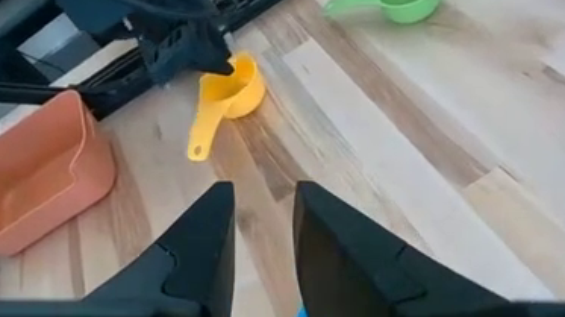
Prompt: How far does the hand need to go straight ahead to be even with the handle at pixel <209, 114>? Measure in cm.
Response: For the fingertips to be even with the handle at pixel <209, 114>, the arm must advance 42.0 cm.

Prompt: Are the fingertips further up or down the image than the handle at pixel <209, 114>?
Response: In the image, the fingertips appear further down.

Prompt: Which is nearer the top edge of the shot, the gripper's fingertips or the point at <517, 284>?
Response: The gripper's fingertips are nearer the top of the shot than the point at <517, 284>.

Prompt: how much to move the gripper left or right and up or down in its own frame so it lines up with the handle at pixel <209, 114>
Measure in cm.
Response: To line the gripper up with the handle at pixel <209, 114> in its own frame, it should move 2.1 cm to the left and 12.9 cm down.

